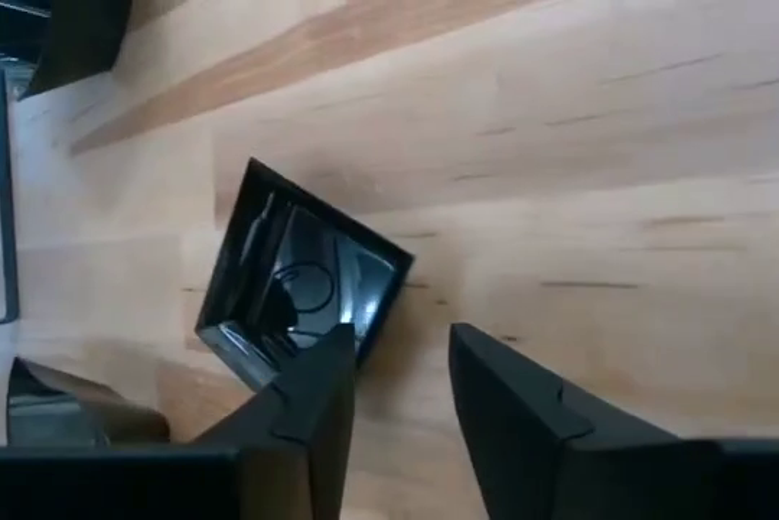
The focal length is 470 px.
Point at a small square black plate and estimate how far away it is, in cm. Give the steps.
Position in the image: (307, 275)
Endpoints: (246, 383), (334, 208)
Span in the image = sqrt((334 - 246)^2 + (383 - 208)^2) = 196 px
Actual span: about 5.3 cm
Distance = focal length * actual span / span in the image = 470 * 5.3 / 196 = 12.7 cm
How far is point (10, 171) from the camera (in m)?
0.281
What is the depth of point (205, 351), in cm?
17.7
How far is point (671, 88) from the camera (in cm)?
9.1
